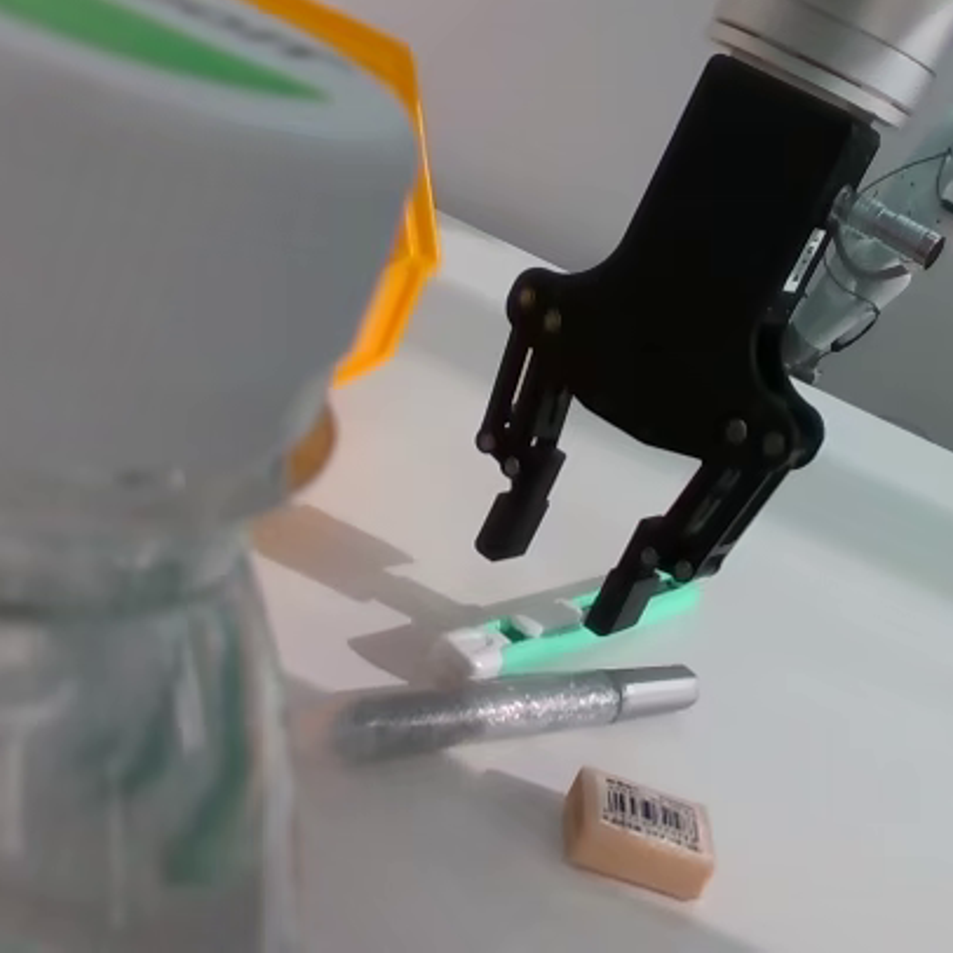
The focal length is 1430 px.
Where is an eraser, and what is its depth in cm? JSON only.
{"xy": [630, 834], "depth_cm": 31.6}
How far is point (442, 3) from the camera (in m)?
0.778
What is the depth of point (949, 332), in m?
2.311
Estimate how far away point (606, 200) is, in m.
0.807
